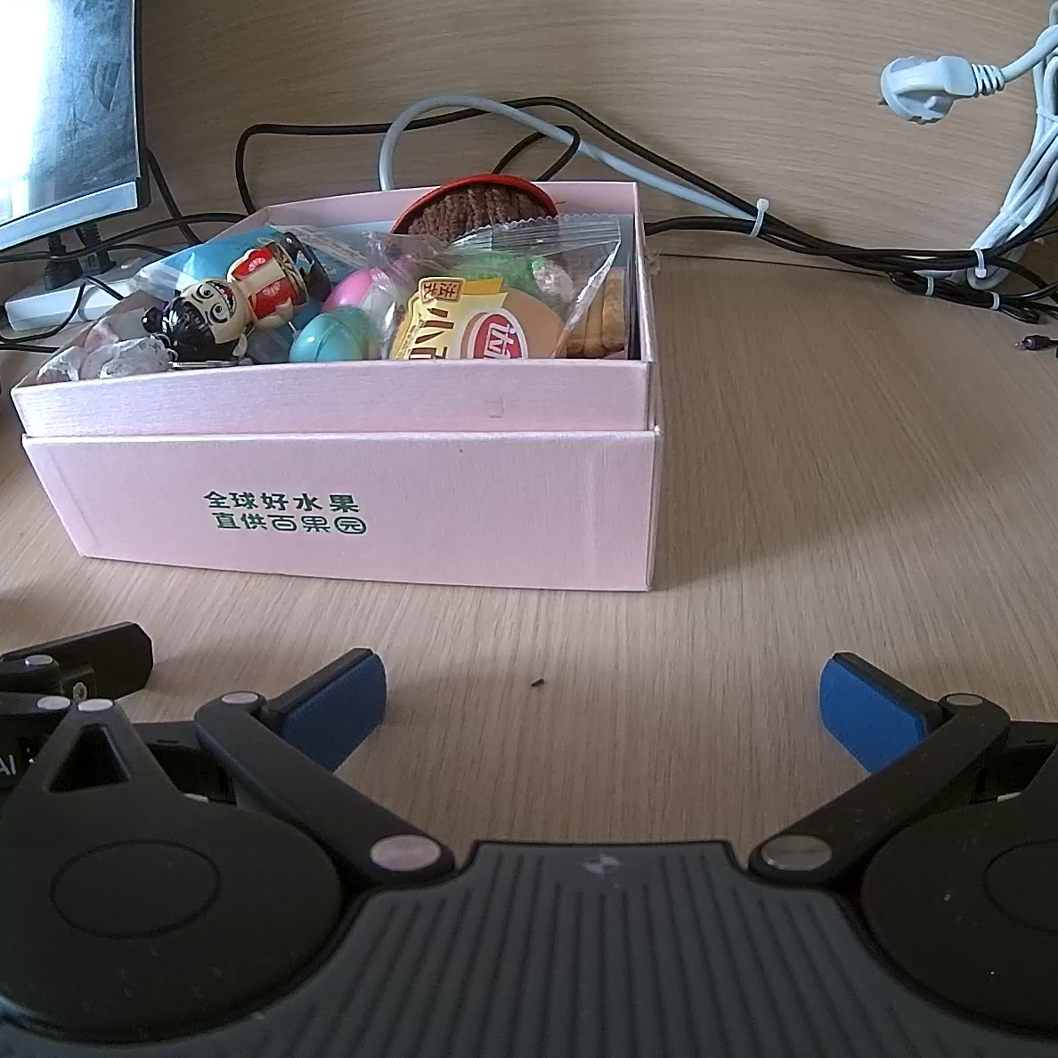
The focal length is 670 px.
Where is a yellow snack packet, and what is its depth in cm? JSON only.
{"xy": [459, 334], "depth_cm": 17.4}
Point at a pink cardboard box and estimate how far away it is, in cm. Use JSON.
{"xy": [378, 505], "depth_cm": 16.7}
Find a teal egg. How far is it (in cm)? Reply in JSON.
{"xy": [335, 337], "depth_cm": 19.9}
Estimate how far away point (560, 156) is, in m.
0.365
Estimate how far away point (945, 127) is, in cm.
32.1
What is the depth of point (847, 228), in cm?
37.3
